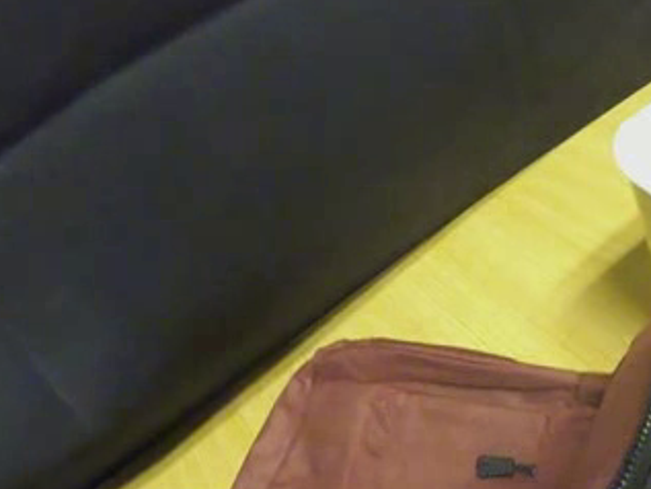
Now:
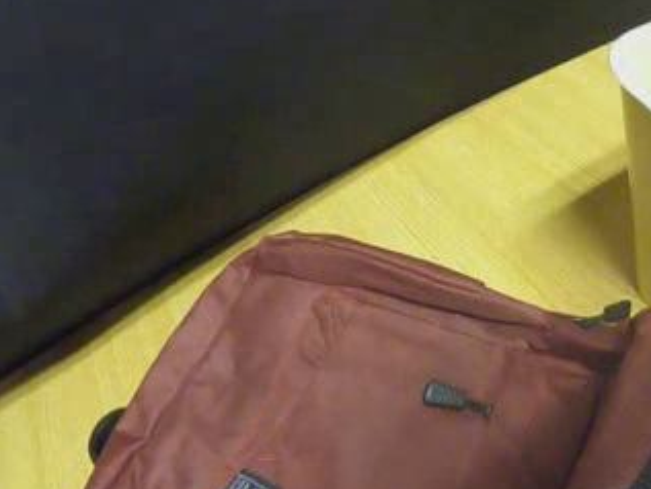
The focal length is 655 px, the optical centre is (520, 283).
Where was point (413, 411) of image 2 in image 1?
[470, 484]
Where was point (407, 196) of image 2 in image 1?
[449, 285]
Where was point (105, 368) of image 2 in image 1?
[191, 477]
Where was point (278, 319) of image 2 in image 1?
[342, 419]
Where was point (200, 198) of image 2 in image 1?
[254, 309]
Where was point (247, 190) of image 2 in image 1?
[295, 302]
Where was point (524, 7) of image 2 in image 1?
[527, 90]
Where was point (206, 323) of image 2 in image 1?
[280, 431]
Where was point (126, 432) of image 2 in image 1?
out of view
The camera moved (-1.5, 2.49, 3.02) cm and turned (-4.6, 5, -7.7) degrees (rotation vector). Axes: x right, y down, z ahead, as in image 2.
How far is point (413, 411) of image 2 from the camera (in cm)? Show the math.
Match in image 1: (470, 484)
Lens distortion: too large to triangulate
Depth: about 33.9 cm
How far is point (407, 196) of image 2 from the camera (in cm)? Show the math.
Match in image 1: (449, 285)
Lens distortion: too large to triangulate
Depth: about 53.9 cm
